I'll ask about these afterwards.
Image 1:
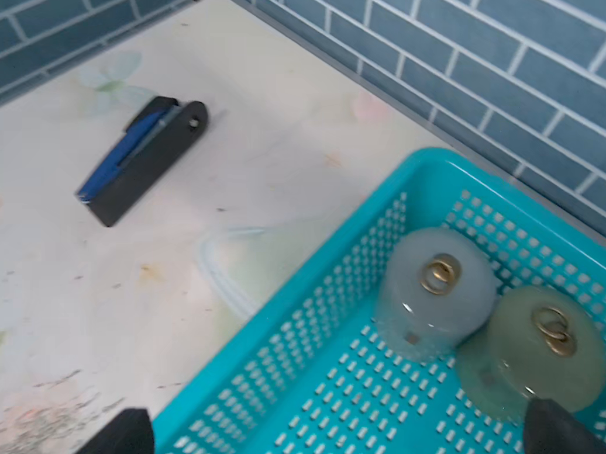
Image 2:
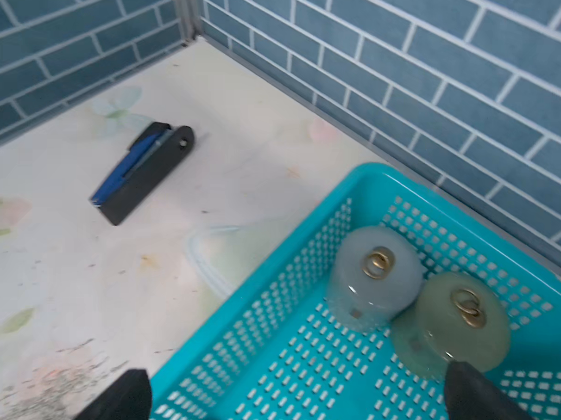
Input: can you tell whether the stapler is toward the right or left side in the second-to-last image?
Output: Left
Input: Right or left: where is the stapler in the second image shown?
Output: Left
